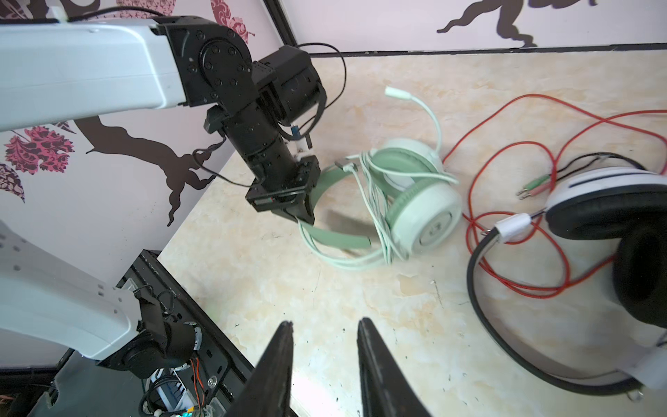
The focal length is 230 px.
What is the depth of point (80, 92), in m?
0.158
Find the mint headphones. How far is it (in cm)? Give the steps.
Pixel: (406, 177)
Endpoints: (344, 159), (446, 236)
Size in the image = √((446 - 344)² + (236 - 159)²) = 128 px
True size ≈ 18.1 cm
Distance = focal length · true size / size in the image = 230 · 18.1 / 128 = 32.5 cm
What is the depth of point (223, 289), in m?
0.462
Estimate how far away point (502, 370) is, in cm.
26.7
